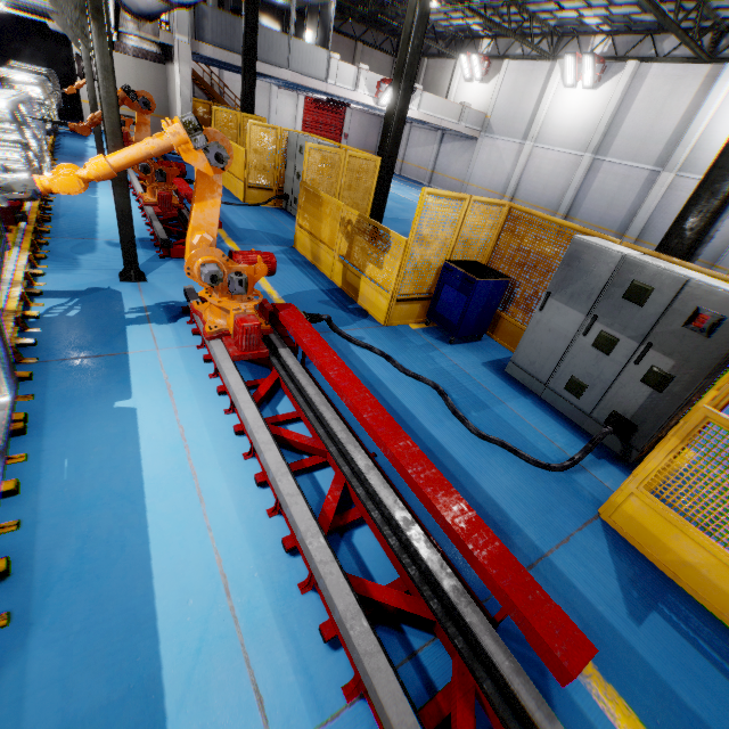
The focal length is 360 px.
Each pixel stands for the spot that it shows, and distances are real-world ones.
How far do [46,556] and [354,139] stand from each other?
1440 inches

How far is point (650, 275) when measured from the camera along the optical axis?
414cm

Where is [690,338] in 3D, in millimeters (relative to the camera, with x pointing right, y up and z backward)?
(3518, 276, -3930)

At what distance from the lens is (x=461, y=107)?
23.0 metres

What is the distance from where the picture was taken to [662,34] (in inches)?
647

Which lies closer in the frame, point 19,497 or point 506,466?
point 19,497

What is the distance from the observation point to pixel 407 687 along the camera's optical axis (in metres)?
2.25

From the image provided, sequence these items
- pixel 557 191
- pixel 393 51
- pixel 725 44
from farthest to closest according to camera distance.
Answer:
pixel 393 51
pixel 557 191
pixel 725 44

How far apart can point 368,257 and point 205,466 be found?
4539 millimetres

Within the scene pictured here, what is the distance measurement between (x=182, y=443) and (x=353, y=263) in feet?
15.2

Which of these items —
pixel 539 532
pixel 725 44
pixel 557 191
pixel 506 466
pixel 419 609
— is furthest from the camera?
pixel 557 191

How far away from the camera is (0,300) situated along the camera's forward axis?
2822mm

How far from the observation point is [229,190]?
41.1ft

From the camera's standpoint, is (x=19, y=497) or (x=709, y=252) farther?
(x=709, y=252)

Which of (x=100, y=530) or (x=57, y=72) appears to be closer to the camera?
(x=100, y=530)

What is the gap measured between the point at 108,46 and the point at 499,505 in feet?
22.1

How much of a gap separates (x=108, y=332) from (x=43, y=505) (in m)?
2.51

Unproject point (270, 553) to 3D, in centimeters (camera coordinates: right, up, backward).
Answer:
(-71, -142, -274)

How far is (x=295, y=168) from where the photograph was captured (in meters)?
10.9

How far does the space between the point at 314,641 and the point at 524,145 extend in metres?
26.7

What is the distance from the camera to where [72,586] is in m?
2.31

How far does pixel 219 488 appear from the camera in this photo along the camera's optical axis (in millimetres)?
3100

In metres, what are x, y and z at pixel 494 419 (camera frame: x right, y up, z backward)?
(1.71, -0.72, -4.77)
